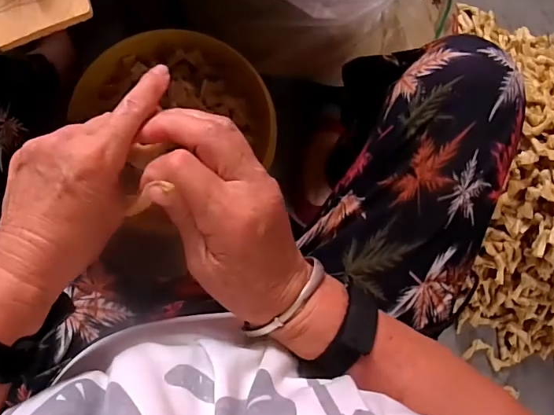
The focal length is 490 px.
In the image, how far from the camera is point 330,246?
440 millimetres

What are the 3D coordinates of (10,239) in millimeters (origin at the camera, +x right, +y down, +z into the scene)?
(-148, 15, 242)

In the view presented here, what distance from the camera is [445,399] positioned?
11.42 inches

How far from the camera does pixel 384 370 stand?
296 mm

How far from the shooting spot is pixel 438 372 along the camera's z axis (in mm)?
301

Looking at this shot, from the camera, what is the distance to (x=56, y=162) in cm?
24.7

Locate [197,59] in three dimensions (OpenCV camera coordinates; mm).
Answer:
(-92, -191, 598)

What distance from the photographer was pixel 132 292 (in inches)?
17.35

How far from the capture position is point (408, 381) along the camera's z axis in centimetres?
29.5

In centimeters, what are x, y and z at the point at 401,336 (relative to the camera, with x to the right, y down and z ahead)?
(8.6, 8.0, 30.9)

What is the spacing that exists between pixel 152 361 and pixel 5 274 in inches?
3.88

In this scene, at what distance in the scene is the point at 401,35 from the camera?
2.167 ft

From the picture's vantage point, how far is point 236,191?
0.264 m
